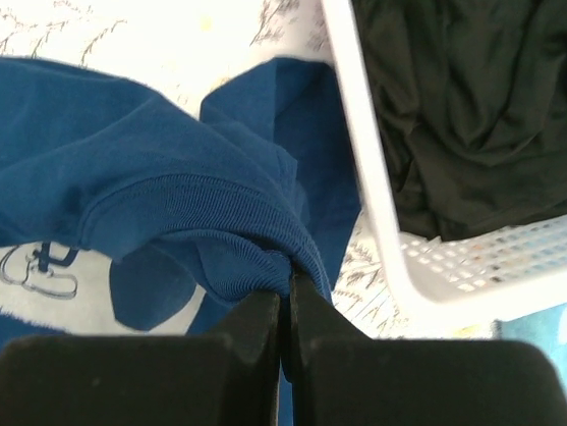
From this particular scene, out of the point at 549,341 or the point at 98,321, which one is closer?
the point at 98,321

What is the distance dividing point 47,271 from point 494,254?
0.960 ft

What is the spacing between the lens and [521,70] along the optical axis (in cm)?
24.7

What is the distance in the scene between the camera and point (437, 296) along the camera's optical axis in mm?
215

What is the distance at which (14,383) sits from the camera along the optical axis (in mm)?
32

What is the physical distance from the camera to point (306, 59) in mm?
291

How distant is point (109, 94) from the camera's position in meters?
0.19

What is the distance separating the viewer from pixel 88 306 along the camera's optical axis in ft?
0.88

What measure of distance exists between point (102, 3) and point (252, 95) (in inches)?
4.59

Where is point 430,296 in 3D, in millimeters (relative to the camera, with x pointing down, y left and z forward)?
(44, -78, 210)

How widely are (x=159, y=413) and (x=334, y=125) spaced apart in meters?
0.27

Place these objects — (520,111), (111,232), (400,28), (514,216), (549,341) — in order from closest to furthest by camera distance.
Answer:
(111,232), (400,28), (520,111), (514,216), (549,341)

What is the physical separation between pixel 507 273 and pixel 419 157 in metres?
0.09

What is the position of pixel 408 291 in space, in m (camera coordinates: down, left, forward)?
(0.040, -0.064, 0.202)

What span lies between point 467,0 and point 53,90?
24.9 centimetres

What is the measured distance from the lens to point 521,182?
0.901ft

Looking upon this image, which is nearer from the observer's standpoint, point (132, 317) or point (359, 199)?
point (132, 317)

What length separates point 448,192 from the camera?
26.8cm

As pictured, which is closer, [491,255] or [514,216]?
[491,255]

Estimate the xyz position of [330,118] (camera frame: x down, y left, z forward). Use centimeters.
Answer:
(-6.7, -3.4, 28.7)

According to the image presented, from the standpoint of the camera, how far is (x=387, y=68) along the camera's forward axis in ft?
0.76

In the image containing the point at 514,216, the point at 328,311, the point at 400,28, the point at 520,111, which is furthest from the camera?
the point at 514,216

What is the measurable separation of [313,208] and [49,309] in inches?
7.47
